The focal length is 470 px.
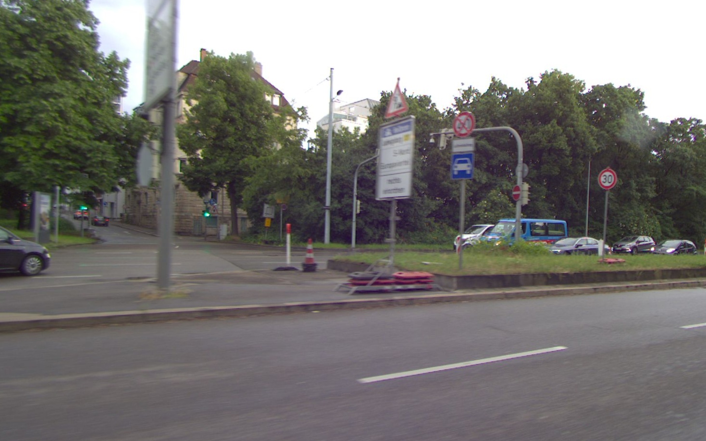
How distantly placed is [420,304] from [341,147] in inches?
1192

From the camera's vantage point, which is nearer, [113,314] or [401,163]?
[113,314]

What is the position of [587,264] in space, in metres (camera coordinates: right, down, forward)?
(6.63, 1.19, 12.83)

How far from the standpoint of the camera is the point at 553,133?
39.6m

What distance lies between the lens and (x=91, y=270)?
1430 centimetres

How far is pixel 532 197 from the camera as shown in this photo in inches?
1596

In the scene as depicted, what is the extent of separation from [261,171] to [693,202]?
173ft

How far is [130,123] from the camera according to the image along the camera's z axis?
127 ft

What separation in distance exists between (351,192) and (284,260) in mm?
18864

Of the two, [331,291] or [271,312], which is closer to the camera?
[271,312]

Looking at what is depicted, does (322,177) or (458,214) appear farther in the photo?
(458,214)

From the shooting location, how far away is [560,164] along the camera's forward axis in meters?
41.1

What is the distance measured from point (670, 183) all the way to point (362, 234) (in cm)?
3827

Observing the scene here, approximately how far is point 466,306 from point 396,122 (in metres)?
3.91

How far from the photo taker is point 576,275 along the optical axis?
12.3 meters

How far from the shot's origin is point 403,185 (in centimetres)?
965

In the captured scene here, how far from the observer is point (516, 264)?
1203 cm

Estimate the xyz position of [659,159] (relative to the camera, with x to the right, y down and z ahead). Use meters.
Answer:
(37.26, -7.18, 54.66)

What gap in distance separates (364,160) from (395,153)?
2433cm

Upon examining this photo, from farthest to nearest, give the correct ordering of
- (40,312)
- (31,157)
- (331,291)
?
(31,157)
(331,291)
(40,312)

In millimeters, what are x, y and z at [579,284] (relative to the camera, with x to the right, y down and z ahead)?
(5772, 1576, 11577)

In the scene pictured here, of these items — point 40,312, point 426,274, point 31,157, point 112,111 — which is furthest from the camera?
point 112,111

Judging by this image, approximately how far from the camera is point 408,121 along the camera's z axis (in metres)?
9.61
